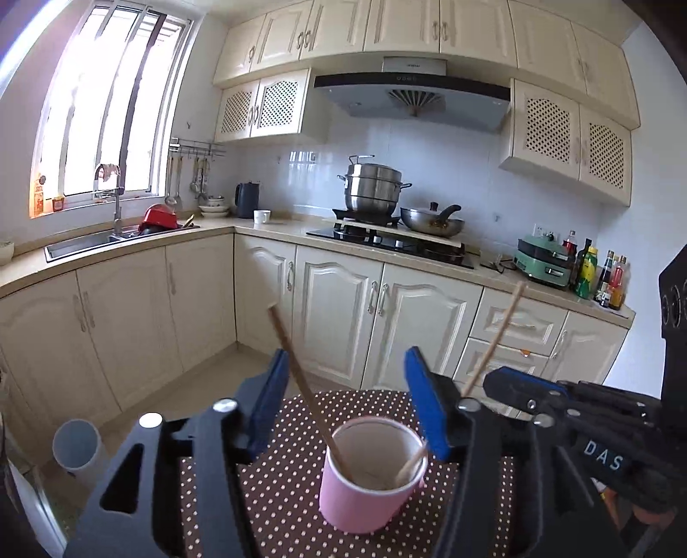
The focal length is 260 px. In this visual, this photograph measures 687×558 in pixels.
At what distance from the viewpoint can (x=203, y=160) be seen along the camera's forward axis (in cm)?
149.5

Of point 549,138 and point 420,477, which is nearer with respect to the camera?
point 420,477

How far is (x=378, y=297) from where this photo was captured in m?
1.080

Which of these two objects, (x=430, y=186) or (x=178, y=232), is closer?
(x=178, y=232)

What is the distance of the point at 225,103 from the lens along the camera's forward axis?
4.596ft

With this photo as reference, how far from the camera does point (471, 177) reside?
4.177 feet

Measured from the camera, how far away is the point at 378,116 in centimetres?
135.8

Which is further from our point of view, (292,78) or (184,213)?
(184,213)

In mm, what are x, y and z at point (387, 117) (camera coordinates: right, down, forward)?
(254, -1032, 1348)

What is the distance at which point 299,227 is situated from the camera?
1.382 metres

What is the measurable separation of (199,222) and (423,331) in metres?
1.295

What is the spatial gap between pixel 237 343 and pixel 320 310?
2.178 feet

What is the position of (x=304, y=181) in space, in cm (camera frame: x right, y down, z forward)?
(-27.7, -72.4, 168.3)

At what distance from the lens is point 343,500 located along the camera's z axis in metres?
0.155

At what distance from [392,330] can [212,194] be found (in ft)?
5.053

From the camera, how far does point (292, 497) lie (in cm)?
20.9

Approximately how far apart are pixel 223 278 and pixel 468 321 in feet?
3.901
